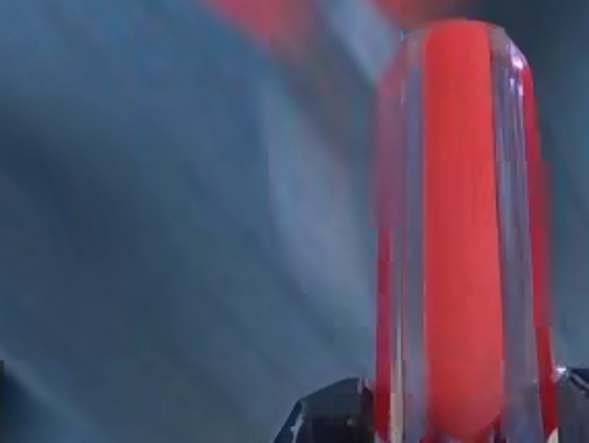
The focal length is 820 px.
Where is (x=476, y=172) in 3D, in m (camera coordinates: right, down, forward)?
(0.024, -0.006, 0.109)

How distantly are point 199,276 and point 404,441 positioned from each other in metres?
0.185

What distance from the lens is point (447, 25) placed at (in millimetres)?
122

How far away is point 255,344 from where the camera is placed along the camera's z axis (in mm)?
286

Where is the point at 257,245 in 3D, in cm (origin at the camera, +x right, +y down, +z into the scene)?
(-1.2, 0.8, 26.8)

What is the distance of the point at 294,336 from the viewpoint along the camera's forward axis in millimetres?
284

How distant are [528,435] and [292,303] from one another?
0.189 m

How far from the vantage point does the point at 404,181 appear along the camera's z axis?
111 millimetres

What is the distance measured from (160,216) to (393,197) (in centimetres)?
16.1

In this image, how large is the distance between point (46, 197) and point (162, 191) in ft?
0.114

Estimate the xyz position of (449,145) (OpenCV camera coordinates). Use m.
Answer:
(0.021, -0.010, 0.111)

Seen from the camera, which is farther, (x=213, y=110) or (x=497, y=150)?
(x=213, y=110)

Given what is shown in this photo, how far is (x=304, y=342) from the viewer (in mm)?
285

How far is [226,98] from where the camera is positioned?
0.242 m

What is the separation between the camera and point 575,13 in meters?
0.222

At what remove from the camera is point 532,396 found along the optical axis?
0.095 m

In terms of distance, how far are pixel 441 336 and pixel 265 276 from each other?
17.8cm

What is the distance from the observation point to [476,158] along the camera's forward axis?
11.0cm
